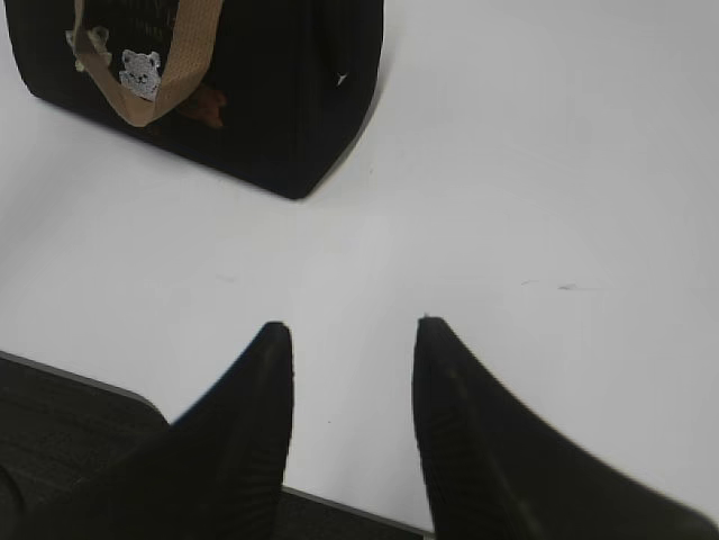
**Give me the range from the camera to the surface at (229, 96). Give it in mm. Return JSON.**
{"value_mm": 367}

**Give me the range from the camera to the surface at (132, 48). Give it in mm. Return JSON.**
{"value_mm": 372}

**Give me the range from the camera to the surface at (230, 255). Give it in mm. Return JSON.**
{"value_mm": 388}

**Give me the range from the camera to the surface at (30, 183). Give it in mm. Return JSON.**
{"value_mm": 408}

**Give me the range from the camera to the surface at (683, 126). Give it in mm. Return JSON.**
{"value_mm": 505}

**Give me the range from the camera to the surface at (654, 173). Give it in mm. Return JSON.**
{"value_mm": 466}

